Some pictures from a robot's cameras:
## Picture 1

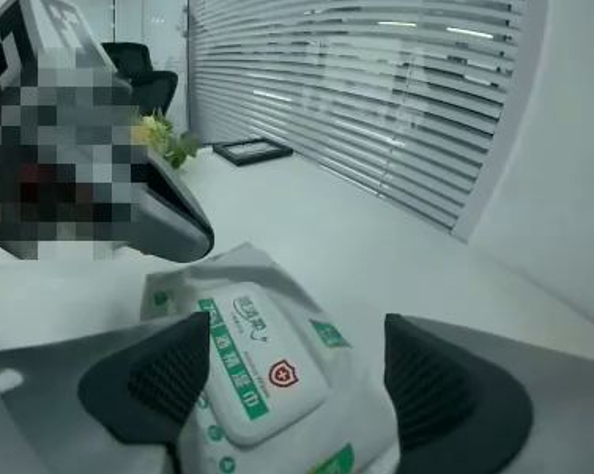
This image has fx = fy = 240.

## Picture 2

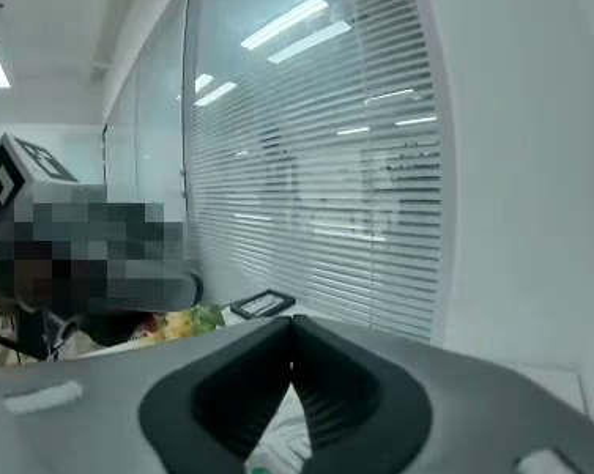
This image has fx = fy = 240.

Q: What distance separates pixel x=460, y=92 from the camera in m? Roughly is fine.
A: 0.35
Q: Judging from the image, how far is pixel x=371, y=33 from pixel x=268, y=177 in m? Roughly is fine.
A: 0.51
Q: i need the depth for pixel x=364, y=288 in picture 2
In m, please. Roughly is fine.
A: 0.61
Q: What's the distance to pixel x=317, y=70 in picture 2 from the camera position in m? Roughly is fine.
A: 0.54
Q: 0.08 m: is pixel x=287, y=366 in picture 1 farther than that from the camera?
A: Yes.
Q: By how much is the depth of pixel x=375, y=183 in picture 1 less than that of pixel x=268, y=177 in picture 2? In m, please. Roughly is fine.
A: 0.28
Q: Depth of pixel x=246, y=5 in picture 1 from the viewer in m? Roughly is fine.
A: 0.49
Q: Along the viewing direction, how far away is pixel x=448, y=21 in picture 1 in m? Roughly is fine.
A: 0.24
